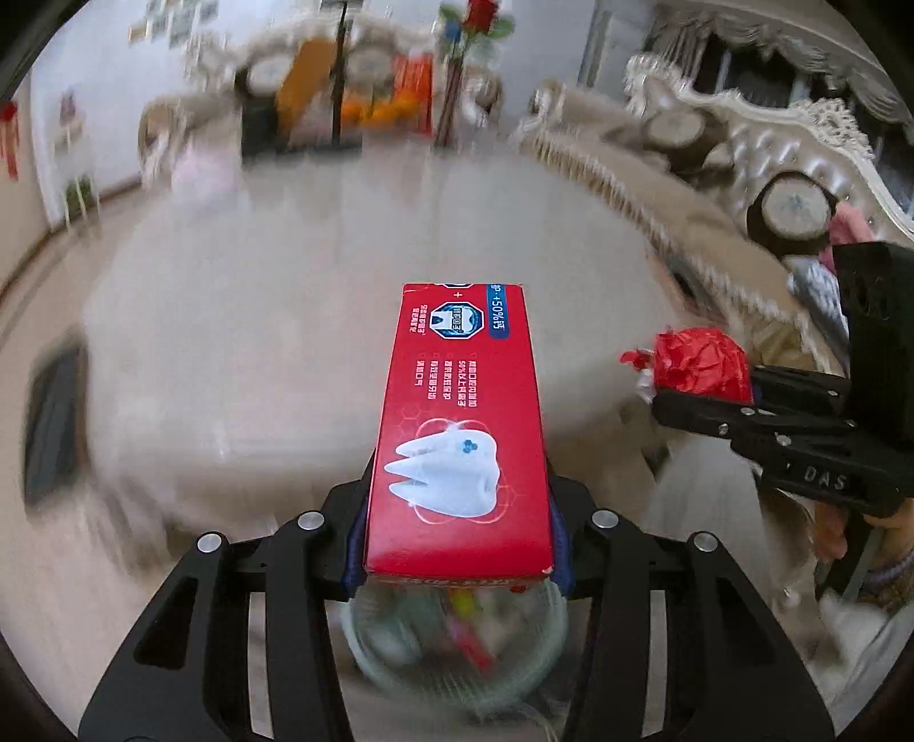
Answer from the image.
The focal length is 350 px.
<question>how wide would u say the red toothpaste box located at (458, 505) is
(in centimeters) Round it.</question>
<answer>about 4 cm</answer>
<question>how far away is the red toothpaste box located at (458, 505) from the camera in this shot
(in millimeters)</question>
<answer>about 80 mm</answer>
